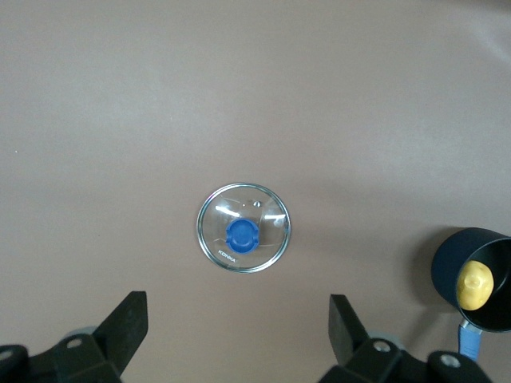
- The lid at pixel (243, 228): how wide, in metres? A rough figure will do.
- 0.17 metres
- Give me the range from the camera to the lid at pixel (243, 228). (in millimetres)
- 516 millimetres
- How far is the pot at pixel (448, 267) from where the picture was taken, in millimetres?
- 543 millimetres
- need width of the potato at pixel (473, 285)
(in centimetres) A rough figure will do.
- 6 centimetres
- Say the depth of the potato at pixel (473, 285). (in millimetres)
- 526 millimetres
